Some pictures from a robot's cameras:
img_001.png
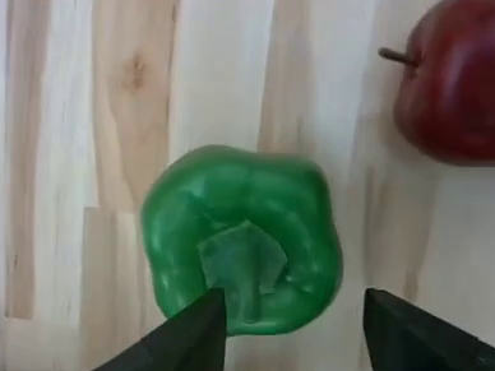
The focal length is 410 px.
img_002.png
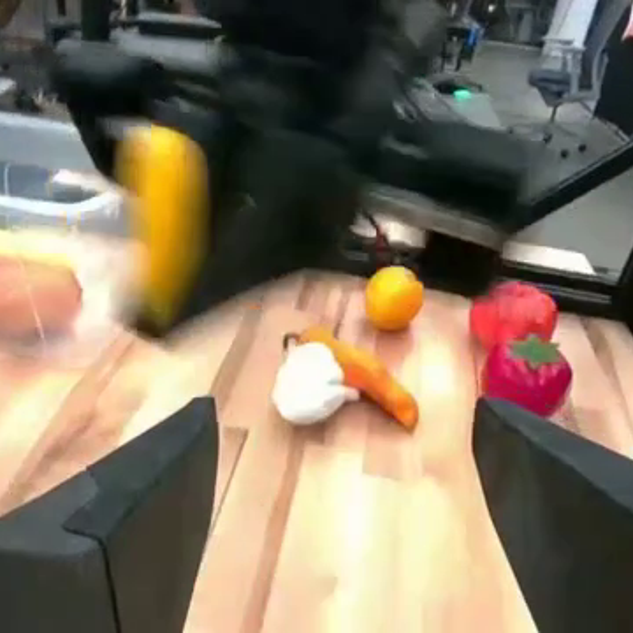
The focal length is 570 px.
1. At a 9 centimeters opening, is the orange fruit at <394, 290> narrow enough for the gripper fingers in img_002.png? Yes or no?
yes
